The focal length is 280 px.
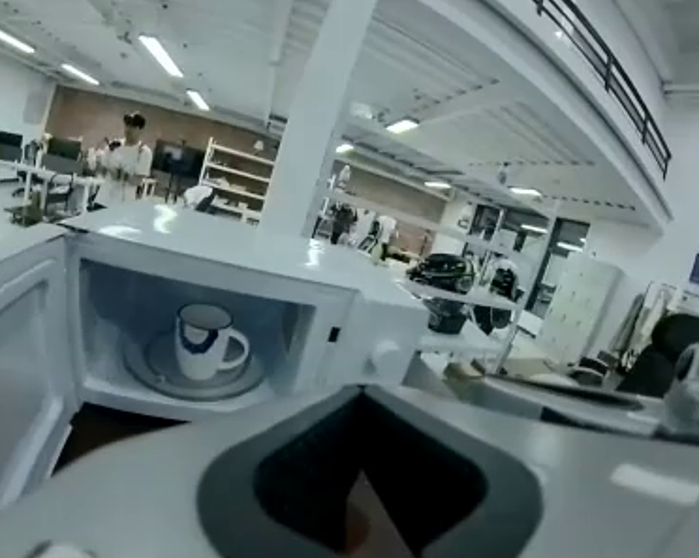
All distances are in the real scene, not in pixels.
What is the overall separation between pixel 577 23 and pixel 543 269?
4.430 metres

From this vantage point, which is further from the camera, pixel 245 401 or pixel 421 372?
pixel 421 372

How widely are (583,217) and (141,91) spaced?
836.7 centimetres

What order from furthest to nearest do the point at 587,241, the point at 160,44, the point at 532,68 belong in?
the point at 587,241
the point at 160,44
the point at 532,68

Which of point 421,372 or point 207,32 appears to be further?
point 207,32

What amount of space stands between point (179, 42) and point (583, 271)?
687.4 centimetres

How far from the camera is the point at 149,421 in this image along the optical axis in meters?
0.321

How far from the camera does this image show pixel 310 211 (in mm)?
1429

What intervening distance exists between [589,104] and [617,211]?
3214 mm

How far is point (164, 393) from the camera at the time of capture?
0.336 m

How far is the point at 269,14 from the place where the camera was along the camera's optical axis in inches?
73.58

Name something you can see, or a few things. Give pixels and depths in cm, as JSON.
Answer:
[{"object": "white cup", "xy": [205, 335], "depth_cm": 34.7}]

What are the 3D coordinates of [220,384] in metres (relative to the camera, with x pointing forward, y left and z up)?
(0.393, 0.189, -0.157)

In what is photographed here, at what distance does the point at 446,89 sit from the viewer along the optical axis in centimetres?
243.8

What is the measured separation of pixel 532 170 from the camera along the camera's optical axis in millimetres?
3718

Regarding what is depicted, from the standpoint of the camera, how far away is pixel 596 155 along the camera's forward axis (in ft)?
6.564

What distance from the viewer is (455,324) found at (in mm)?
2234

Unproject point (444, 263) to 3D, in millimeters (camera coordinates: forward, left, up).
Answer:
(1974, -682, 103)
